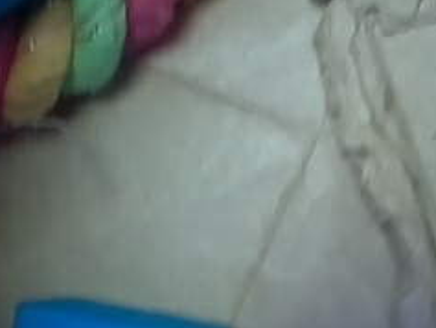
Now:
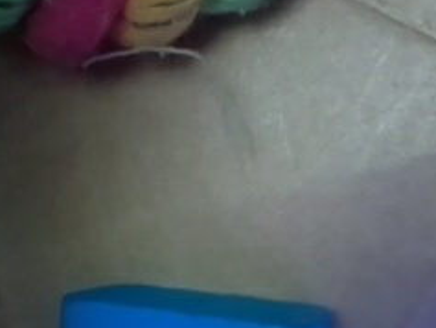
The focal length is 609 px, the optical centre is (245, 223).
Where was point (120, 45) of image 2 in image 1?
[2, 122]
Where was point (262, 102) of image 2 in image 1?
[116, 156]
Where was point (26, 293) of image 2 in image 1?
out of view
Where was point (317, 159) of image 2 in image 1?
[160, 195]
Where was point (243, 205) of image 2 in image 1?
[109, 235]
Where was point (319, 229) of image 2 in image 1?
[166, 248]
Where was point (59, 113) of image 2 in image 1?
out of view
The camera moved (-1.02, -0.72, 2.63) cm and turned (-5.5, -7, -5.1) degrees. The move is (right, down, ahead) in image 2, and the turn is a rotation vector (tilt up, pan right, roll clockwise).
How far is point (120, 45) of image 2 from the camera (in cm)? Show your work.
In image 1: (2, 122)
Lens distortion: small
Corrected for the turn = (2, 122) rotated by (5.5, 7, 5.1) degrees = (92, 48)
Disparity in x = 92 - 120 = -28 px
Pixels from centre = 92 - 245 = -153 px
Depth = (focal length * move right - pixels from centre * move ahead) / disparity = (609 * (-1.02) - (-153) * 2.63) / (-28) = (-621.18 - (-402.39)) / (-28) = -218.79 / (-28) = 7.8 cm
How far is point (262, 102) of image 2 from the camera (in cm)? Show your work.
In image 1: (116, 156)
Lens distortion: small
Corrected for the turn = (116, 156) rotated by (5.5, 7, 5.1) degrees = (200, 90)
Disparity in x = 200 - 262 = -62 px
Pixels from centre = 200 - 245 = -45 px
Depth = (focal length * move right - pixels from centre * move ahead) / disparity = (609 * (-1.02) - (-45) * 2.63) / (-62) = (-621.18 - (-118.35)) / (-62) = -502.83 / (-62) = 8.1 cm
